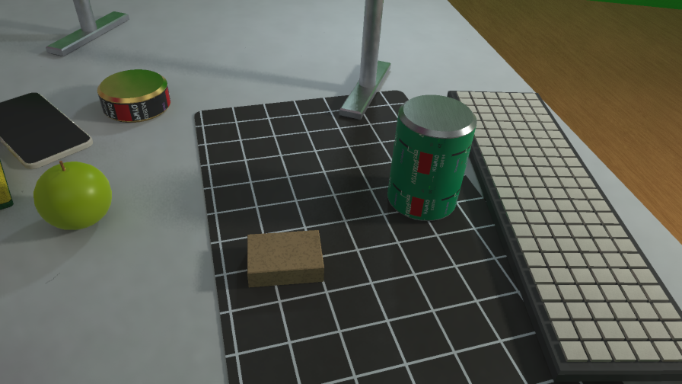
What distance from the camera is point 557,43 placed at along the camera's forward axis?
250.1 centimetres

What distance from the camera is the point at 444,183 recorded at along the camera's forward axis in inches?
19.20

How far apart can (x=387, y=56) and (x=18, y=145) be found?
0.53 metres

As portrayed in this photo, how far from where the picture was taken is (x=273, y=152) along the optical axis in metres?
0.60

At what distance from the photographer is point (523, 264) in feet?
1.52

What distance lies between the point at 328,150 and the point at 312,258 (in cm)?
19.6

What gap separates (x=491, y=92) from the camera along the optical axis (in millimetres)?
706

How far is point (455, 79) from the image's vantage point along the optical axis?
30.36 inches

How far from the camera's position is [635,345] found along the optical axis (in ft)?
1.31

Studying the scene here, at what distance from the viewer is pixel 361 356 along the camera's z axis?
0.40 m

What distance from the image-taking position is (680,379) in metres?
0.39

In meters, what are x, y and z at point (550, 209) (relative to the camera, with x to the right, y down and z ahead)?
(0.216, 0.018, 0.521)

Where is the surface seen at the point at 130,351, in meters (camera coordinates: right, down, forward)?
(-0.165, 0.125, 0.396)

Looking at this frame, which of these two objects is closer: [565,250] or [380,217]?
[565,250]

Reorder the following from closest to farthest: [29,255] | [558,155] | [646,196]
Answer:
[29,255] → [558,155] → [646,196]

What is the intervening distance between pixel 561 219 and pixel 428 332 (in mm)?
196

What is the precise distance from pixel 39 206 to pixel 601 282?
1.670ft

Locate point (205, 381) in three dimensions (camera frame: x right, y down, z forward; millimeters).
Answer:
(-101, 142, 380)

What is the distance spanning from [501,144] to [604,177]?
125 mm

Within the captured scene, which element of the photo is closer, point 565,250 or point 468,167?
point 565,250

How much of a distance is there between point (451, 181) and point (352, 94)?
10.03 inches

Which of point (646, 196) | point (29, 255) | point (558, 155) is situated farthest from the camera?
point (646, 196)
